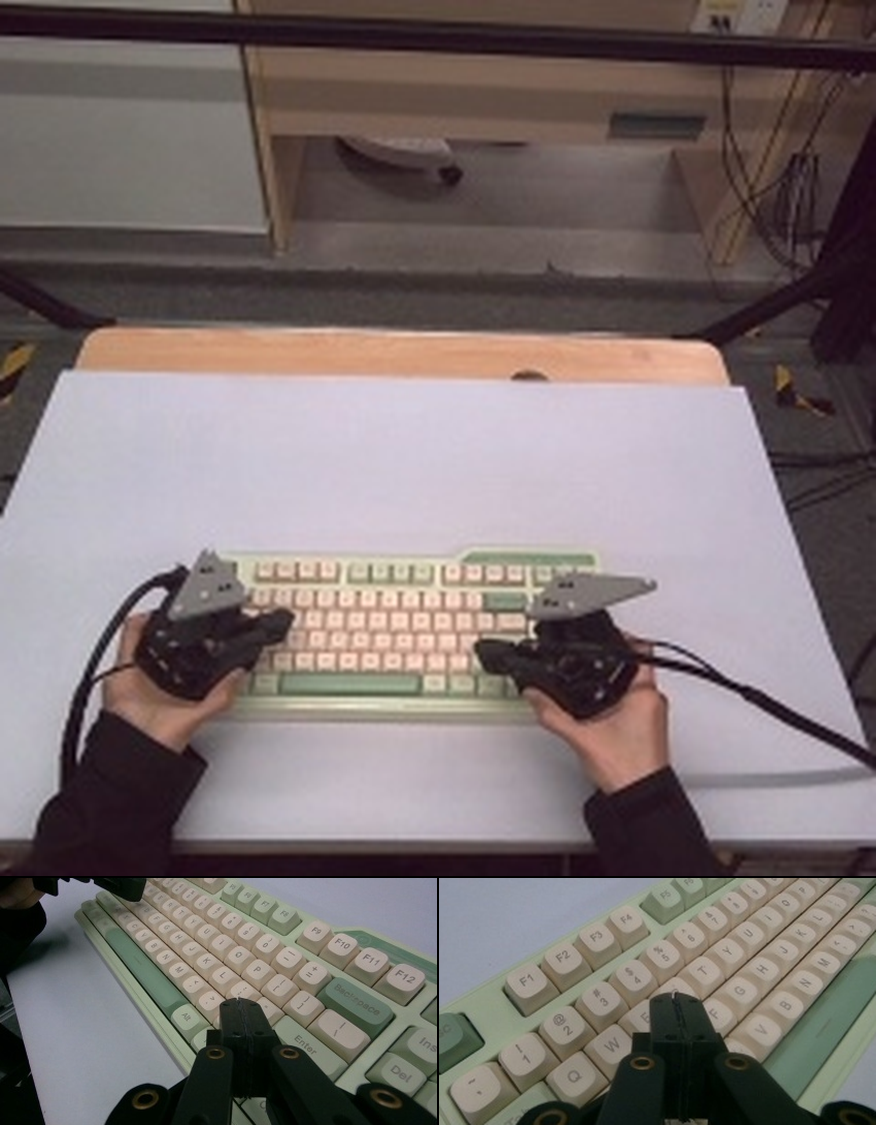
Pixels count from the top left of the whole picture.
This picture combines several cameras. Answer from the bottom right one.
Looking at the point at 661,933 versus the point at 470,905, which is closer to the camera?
the point at 661,933

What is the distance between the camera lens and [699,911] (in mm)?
165

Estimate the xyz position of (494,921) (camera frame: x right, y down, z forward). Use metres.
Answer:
(-0.111, -0.055, 0.189)

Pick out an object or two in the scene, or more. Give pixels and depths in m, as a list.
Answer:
- keyboard (732,947): 0.149 m

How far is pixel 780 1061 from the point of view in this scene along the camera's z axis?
0.121m

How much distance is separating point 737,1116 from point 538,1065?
0.077m

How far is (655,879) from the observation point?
22.4 centimetres

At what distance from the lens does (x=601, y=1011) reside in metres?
0.120

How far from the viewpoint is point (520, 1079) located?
104 mm

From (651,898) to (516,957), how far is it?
9.1 centimetres

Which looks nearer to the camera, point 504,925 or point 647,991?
point 647,991

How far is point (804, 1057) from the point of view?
4.85 inches

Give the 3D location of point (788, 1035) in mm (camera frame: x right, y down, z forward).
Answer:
(59, 15, 131)

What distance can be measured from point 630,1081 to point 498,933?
0.167m

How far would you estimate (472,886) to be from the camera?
206 mm

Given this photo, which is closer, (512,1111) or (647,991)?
(512,1111)

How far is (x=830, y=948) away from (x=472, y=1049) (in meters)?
0.178

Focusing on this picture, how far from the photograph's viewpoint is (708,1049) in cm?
7.7
